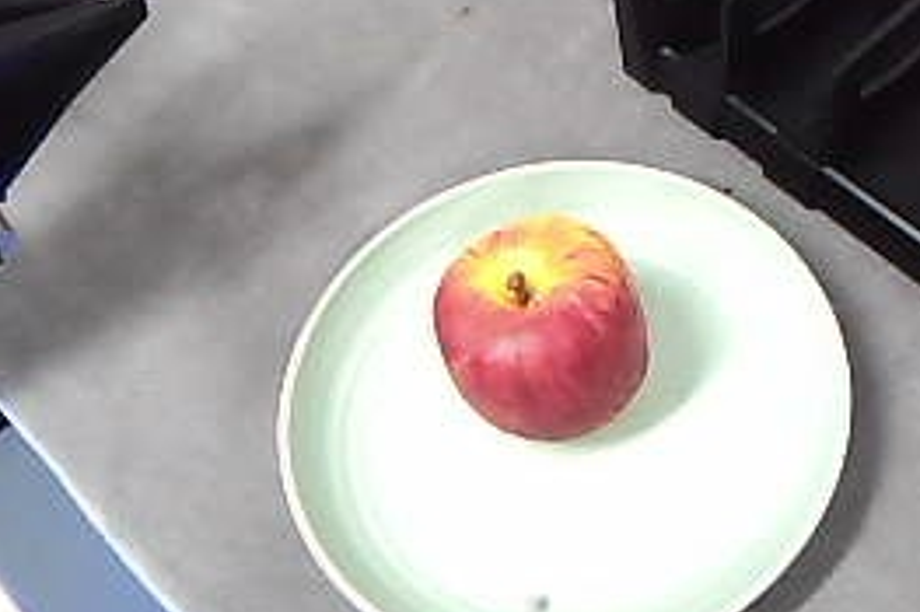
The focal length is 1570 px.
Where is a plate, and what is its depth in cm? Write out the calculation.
Location: (446, 522)
Edges: (281, 416), (848, 416)
Size in the image = 848 - 281 = 567 px
Actual size ≈ 19.9 cm
Depth = focal length · actual size / size in the image = 1570 · 19.9 / 567 = 55.1 cm
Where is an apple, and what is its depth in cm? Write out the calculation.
Location: (540, 312)
Edges: (494, 231), (592, 428)
Size in the image = √((592 - 494)² + (428 - 231)²) = 220 px
Actual size ≈ 7.4 cm
Depth = focal length · actual size / size in the image = 1570 · 7.4 / 220 = 52.8 cm
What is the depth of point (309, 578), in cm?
55.6
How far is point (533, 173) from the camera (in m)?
0.590
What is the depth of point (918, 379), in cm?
55.7
